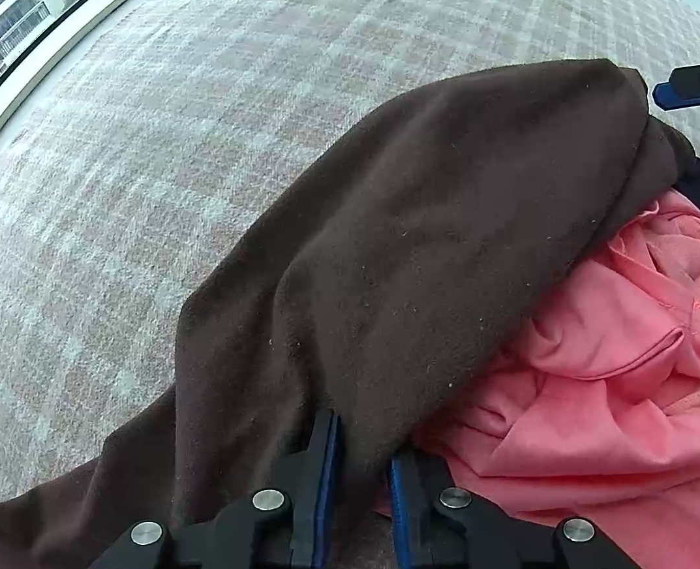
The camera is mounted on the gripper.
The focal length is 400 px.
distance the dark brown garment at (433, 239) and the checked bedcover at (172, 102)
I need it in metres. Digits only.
0.191
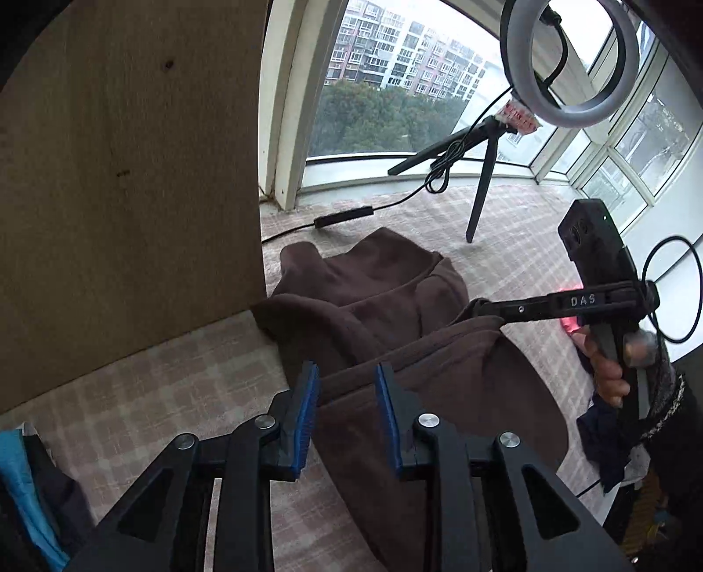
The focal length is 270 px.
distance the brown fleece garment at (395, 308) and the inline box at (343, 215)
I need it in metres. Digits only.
0.123
